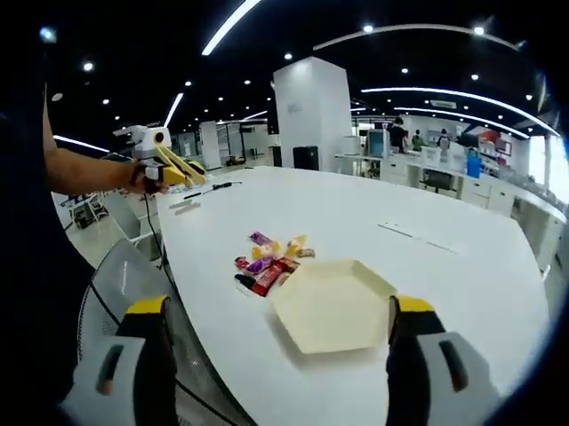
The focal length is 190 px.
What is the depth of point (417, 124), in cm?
436.1
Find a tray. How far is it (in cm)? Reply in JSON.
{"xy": [331, 305], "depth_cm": 29.5}
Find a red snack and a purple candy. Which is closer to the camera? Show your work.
Red snack: pixel (261, 287), depth ≈ 34.8 cm
Purple candy: pixel (260, 265), depth ≈ 40.6 cm
Compare the depths: 34.8 < 40.6
Closer to the camera: red snack
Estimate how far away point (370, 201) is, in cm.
75.2
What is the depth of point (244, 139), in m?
5.829
